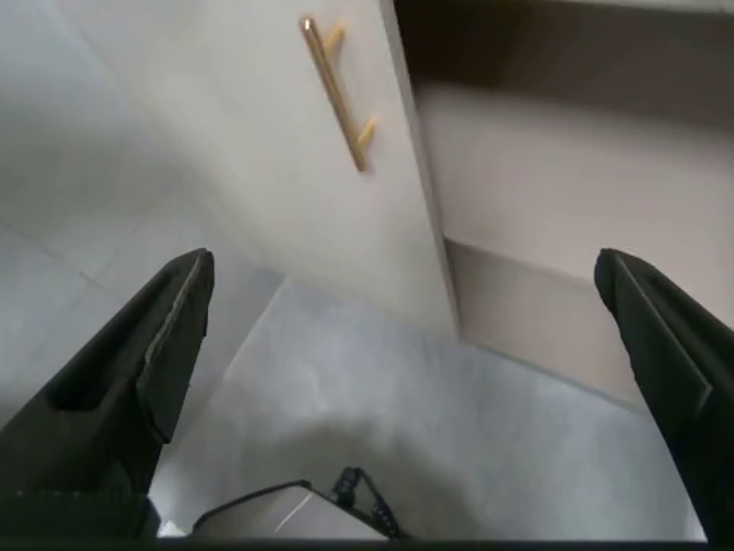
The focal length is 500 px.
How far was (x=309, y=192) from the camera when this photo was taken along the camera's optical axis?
0.567 meters

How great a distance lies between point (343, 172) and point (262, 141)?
0.097m

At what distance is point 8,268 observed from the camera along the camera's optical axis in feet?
1.988

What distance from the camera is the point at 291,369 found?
3.297ft

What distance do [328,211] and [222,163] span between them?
6.04 inches

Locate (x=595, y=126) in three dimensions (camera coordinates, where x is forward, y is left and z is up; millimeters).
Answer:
(621, -287, 187)

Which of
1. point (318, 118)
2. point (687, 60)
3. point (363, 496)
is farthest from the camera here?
point (363, 496)

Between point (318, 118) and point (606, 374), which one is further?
point (606, 374)

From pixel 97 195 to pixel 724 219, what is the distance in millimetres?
750

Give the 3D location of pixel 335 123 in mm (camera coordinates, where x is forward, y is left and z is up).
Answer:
(421, 26, 128)

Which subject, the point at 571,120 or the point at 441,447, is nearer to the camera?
the point at 571,120

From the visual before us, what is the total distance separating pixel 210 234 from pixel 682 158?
69.7 cm

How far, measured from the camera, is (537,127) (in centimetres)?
64.1

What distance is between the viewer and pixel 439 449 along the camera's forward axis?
865mm

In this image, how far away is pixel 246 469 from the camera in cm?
93.5

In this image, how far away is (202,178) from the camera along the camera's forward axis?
717 millimetres

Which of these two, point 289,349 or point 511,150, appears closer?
point 511,150

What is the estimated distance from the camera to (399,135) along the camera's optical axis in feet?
1.278

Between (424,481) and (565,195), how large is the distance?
1.750 ft

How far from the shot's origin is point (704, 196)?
539mm

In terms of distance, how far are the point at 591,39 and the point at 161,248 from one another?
2.304ft

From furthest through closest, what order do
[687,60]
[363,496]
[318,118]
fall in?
1. [363,496]
2. [687,60]
3. [318,118]

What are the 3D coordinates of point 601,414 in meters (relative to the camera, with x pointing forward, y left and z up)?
(0.829, -0.393, -0.232)
